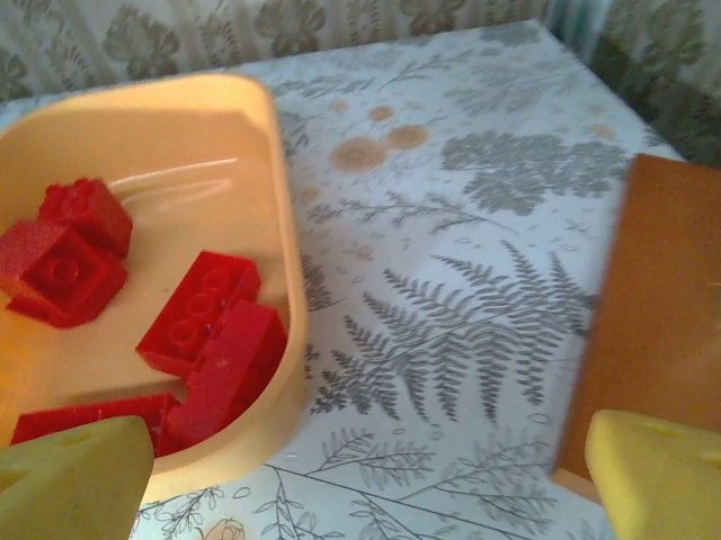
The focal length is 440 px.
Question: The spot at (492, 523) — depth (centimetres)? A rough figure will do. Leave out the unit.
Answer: 17

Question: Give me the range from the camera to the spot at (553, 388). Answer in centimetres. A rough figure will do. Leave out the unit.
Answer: 20

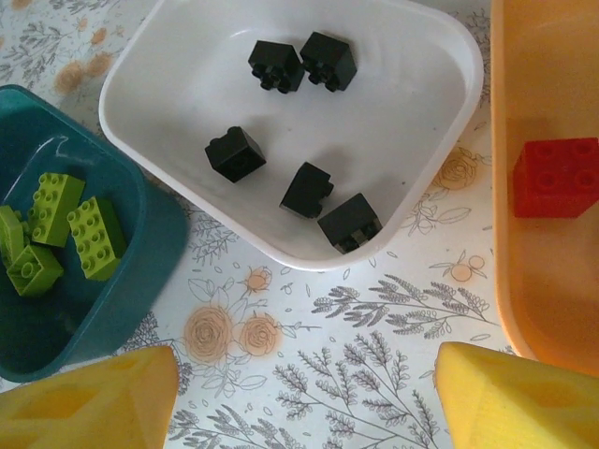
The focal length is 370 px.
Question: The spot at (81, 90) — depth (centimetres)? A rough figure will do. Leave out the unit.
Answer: 38

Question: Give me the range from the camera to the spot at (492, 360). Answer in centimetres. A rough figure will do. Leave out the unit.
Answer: 8

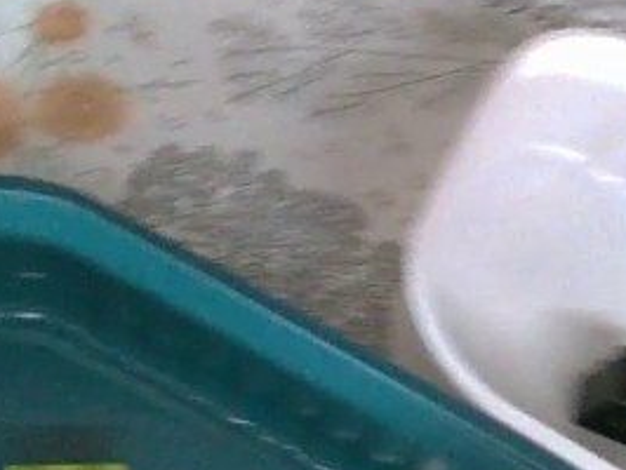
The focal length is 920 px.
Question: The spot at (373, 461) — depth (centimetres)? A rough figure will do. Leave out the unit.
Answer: 29

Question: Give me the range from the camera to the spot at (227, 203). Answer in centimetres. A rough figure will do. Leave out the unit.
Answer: 34

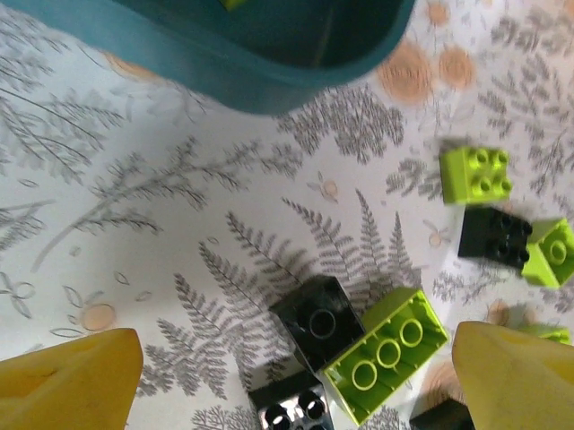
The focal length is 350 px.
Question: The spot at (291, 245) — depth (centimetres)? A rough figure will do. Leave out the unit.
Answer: 18

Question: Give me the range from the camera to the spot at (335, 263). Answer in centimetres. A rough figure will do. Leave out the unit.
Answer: 19

